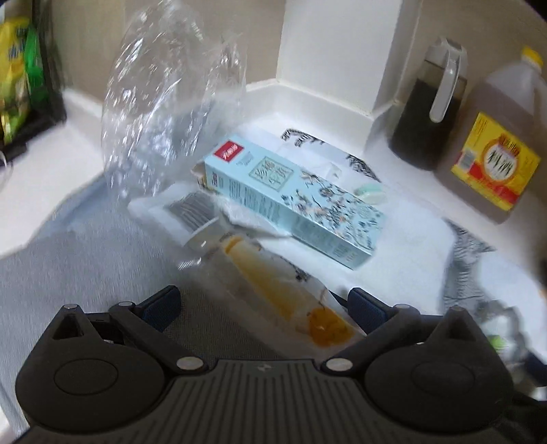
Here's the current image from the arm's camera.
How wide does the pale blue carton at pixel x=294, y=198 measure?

The width of the pale blue carton at pixel x=294, y=198 is 4.5 centimeters.

